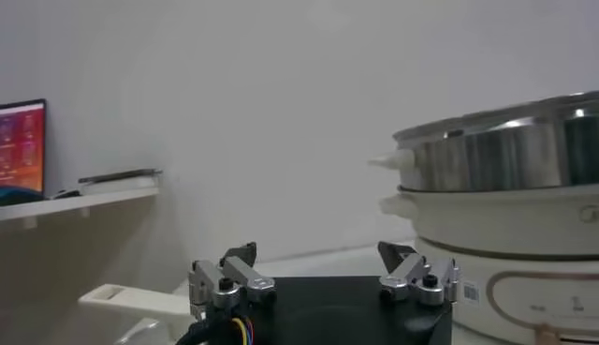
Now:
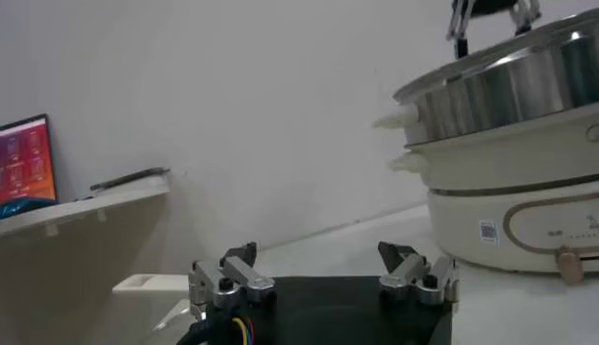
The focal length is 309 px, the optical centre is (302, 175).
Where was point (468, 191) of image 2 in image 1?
[456, 248]
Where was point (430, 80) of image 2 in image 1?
[432, 130]
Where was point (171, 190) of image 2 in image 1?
[161, 193]
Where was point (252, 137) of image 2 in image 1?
[249, 150]
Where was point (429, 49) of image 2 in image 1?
[435, 86]
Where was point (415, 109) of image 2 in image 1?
[412, 155]
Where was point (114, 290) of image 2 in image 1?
[81, 300]
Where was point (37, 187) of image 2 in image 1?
[25, 171]
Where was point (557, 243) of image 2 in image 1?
[538, 319]
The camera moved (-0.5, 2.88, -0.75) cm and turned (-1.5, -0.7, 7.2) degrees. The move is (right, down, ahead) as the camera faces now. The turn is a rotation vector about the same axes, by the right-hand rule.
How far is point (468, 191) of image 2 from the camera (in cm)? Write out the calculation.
Match in image 1: (456, 248)
Lens distortion: small
Corrected for the turn = (456, 248) rotated by (1.5, 0.7, -7.2) degrees = (467, 220)
Parallax in y = 220 - 191 = 29 px
Pixels from centre = 220 - 175 = 45 px
Depth = (focal length * move down - pixels from centre * move ahead) / parallax = (309 * 2.88 - 45 * (-0.75)) / 29 = (889.92 - (-33.75)) / 29 = 923.67 / 29 = 31.9 cm
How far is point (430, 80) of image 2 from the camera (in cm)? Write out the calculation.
Match in image 1: (432, 130)
Lens distortion: small
Corrected for the turn = (432, 130) rotated by (1.5, 0.7, -7.2) degrees = (430, 105)
Parallax in y = 105 - 80 = 25 px
Pixels from centre = 105 - 175 = -70 px
Depth = (focal length * move down - pixels from centre * move ahead) / parallax = (309 * 2.88 - (-70) * (-0.75)) / 25 = (889.92 - 52.5) / 25 = 837.42 / 25 = 33.5 cm
